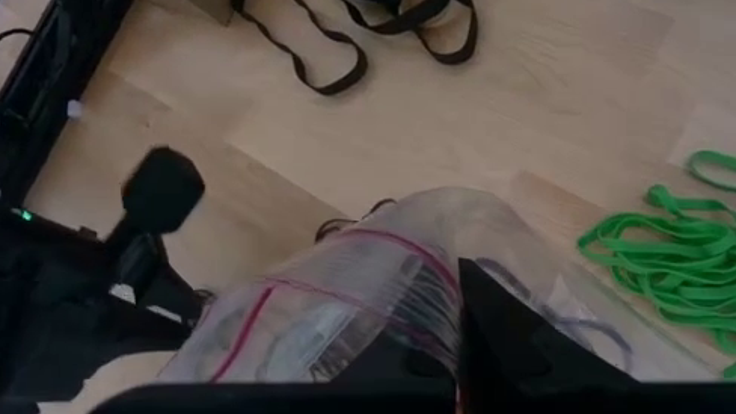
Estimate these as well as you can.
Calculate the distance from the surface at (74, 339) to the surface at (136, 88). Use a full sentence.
The real-world distance between the surface at (74, 339) and the surface at (136, 88) is approximately 0.271 meters.
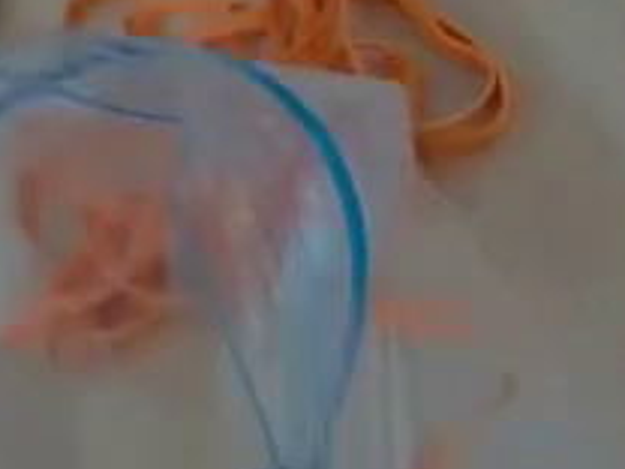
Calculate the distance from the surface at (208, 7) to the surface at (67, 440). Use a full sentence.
The real-world distance between the surface at (208, 7) and the surface at (67, 440) is approximately 0.145 meters.
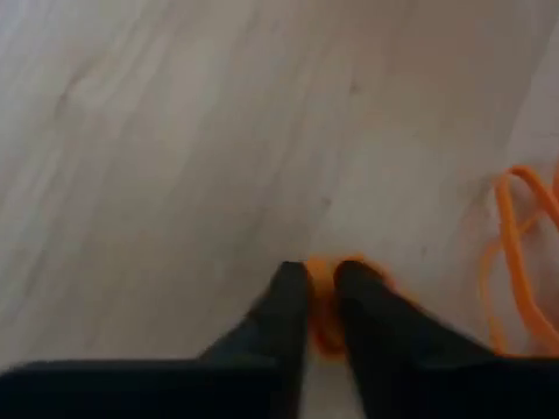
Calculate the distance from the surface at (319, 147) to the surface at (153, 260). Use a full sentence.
The real-world distance between the surface at (319, 147) and the surface at (153, 260) is approximately 0.056 meters.
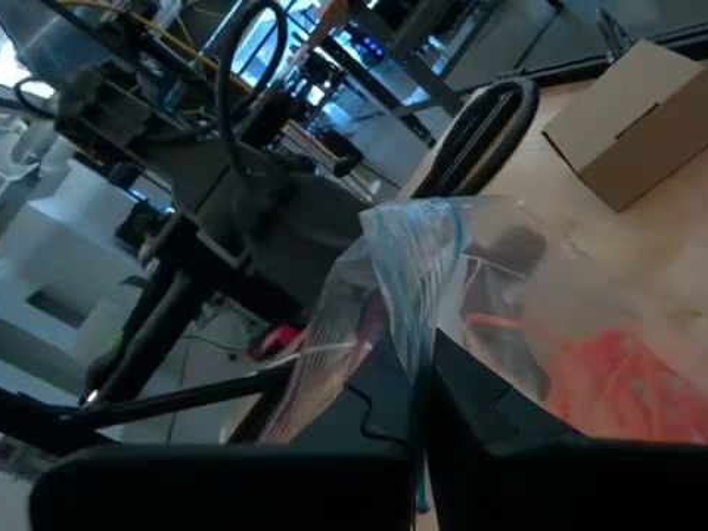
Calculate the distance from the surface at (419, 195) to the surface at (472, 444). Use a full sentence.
The real-world distance between the surface at (419, 195) and the surface at (472, 444) is approximately 0.638 meters.
